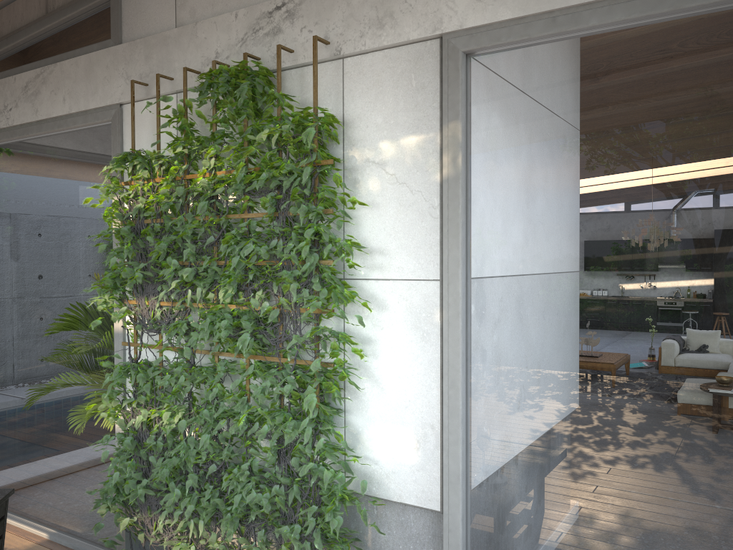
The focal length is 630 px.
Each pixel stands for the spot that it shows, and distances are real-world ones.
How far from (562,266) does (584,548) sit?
3.34ft

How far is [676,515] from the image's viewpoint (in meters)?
2.13

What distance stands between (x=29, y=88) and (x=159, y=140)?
4.77 ft

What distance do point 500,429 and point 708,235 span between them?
101 centimetres

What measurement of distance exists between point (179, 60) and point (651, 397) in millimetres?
2711

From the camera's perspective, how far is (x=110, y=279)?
331 cm

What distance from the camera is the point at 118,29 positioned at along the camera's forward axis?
357 cm

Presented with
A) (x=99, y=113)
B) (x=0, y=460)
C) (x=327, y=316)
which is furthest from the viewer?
(x=0, y=460)

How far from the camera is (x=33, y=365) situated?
4.16 meters

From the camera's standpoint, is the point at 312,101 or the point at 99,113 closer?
the point at 312,101

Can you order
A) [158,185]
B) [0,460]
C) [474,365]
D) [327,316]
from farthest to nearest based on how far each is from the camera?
[0,460] > [158,185] > [327,316] > [474,365]

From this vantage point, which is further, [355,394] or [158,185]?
[158,185]

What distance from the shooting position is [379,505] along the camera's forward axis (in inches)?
105

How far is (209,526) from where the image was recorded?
311cm

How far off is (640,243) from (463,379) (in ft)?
2.72

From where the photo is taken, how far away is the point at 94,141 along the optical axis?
148 inches

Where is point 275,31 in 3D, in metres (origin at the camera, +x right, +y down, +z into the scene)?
(-0.42, -1.12, 2.93)

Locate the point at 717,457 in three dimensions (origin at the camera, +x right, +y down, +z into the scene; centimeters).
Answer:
(114, 59, 206)

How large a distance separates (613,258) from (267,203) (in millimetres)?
1431

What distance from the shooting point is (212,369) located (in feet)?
9.97

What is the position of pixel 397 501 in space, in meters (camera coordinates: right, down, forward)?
(0.13, 0.96, 2.68)

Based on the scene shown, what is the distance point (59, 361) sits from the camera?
4.00m

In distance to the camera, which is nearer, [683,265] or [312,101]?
[683,265]
